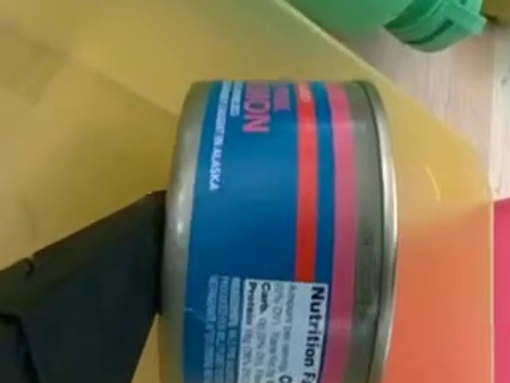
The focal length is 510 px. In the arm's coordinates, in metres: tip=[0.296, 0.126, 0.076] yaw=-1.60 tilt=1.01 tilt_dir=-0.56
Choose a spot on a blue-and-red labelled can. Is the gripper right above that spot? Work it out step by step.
Blue-and-red labelled can: at (274, 242)
Where the gripper would land: (355, 213)
Error right in the picture ≈ -0.021 m
Error up in the picture ≈ -0.010 m
Picture right, in the arm's axes = (cos(yaw), sin(yaw)) = (cos(-1.60), sin(-1.60)) = (-0.029, -1.000)
Picture up, in the arm's axes = (-sin(yaw), cos(yaw)) = (1.000, -0.029)
Move = error right * picture right + error up * picture up = -0.021 * (-0.029, -1.000) + (-0.010) * (1.000, -0.029) = (-0.009, 0.021) m
Target = tip + move = (0.296, 0.126) + (-0.009, 0.021) = (0.287, 0.147) m
Distance to move = sqrt((-0.009)^2 + 0.021^2) = 0.023 m
Lined up (within 0.02 m)? 0.023 >= 0.02, so no
